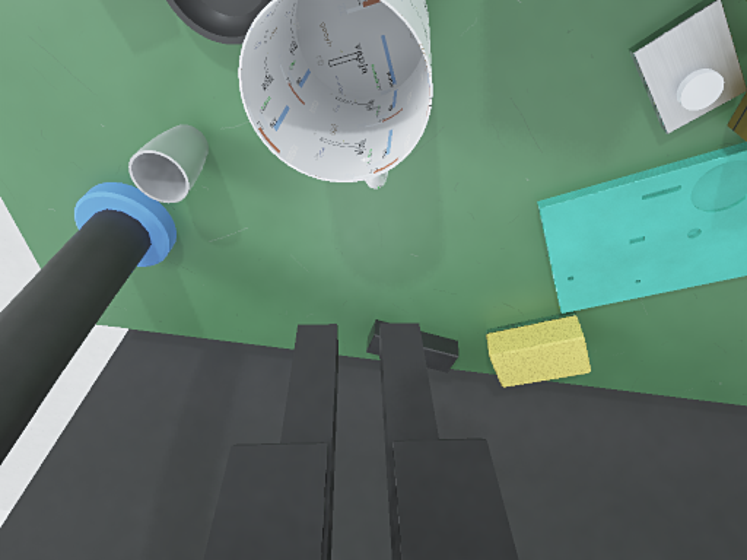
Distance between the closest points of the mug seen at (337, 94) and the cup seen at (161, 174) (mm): 105
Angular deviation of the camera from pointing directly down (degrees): 43
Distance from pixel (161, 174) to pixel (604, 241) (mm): 391
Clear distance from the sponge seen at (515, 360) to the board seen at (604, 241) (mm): 12
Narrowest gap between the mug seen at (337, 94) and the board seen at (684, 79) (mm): 139
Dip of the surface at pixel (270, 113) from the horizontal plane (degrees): 90
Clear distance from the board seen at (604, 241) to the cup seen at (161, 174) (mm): 288
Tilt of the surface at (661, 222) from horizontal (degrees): 0
